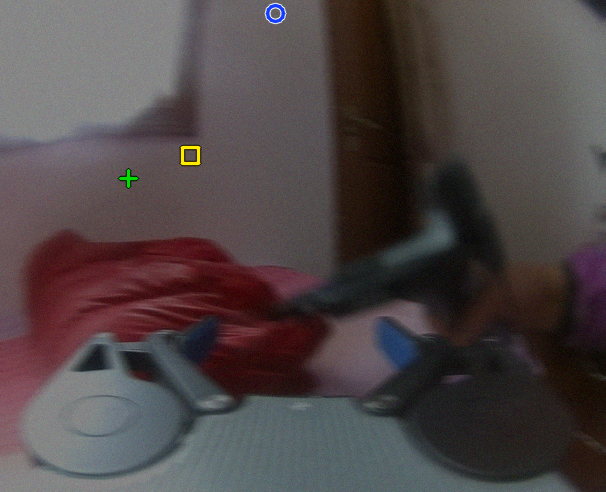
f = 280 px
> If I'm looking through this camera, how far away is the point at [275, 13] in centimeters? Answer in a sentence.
The camera's distance to the point at [275, 13] comes out to 61.8 cm.
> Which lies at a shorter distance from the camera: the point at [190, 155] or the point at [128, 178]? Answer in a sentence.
Between the point at [190, 155] and the point at [128, 178], the one that comes first in depth is the point at [128, 178].
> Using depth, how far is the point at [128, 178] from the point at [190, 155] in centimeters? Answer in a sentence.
The distance separating the point at [128, 178] and the point at [190, 155] is roughly 14.5 cm.
